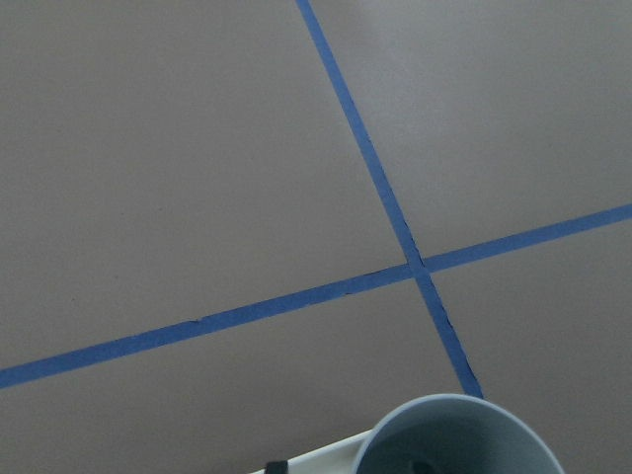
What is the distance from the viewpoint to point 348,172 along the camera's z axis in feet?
1.007

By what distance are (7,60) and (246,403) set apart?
297 millimetres

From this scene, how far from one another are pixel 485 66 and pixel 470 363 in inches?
9.41

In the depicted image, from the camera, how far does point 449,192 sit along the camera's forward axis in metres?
0.306

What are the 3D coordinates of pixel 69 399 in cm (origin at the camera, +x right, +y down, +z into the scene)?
(-12.4, 8.0, 23.0)

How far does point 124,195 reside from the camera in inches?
11.24

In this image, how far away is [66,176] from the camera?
0.288 metres

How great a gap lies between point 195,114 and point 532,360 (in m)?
0.265

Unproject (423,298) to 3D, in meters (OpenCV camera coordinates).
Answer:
(0.063, 0.035, 0.270)

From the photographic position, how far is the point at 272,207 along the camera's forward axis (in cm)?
29.0

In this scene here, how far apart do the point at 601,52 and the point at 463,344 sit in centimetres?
29.5

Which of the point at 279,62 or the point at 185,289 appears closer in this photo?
the point at 185,289

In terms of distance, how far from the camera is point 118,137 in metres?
0.305

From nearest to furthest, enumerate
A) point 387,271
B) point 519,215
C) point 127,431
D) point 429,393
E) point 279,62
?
point 127,431 < point 429,393 < point 387,271 < point 519,215 < point 279,62

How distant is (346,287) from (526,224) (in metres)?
0.129

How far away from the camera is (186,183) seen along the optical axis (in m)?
0.293

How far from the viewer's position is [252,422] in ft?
0.761

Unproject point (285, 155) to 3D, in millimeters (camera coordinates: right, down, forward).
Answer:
(-21, -57, 309)

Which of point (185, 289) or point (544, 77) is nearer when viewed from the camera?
point (185, 289)

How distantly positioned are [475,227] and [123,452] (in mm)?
236

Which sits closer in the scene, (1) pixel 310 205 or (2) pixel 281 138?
(1) pixel 310 205

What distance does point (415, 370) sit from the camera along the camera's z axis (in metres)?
0.250

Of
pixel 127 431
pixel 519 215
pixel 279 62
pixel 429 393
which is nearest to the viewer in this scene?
pixel 127 431
